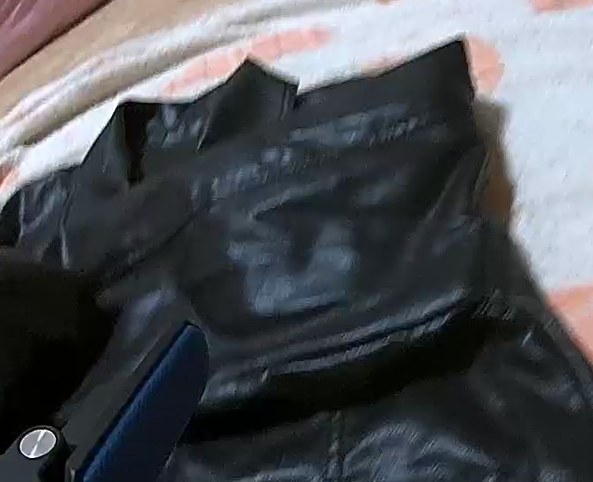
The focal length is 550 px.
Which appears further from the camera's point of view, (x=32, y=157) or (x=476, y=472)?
(x=32, y=157)

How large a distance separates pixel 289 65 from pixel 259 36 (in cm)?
9.7

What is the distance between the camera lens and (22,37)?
93.6 cm

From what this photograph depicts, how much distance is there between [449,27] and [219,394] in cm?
33.4

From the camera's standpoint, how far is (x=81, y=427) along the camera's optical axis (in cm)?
8.3

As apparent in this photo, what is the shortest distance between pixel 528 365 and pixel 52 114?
21.90 inches

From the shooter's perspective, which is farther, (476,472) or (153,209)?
(153,209)

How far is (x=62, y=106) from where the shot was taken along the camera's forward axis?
56.4 cm

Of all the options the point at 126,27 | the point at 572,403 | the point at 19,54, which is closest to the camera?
the point at 572,403

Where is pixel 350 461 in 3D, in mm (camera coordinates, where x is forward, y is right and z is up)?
(197, 17, -84)

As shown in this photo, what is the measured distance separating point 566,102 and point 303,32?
28.5 cm

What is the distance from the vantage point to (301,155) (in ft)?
0.943

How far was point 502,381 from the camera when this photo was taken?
0.616 feet

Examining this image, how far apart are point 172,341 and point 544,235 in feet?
0.624

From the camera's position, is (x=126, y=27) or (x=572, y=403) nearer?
(x=572, y=403)

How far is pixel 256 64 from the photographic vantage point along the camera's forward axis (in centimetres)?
40.8

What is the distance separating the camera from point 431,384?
0.672 ft

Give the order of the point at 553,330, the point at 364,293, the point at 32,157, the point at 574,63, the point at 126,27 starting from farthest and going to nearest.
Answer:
the point at 126,27
the point at 32,157
the point at 574,63
the point at 364,293
the point at 553,330

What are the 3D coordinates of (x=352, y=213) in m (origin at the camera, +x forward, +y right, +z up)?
(0.255, 0.026, 0.013)

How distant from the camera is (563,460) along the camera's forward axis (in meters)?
0.150

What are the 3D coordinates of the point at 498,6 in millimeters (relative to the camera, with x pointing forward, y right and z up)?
(402, 163, 196)

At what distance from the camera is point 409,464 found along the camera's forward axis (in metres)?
0.184

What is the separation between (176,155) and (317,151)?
0.143m
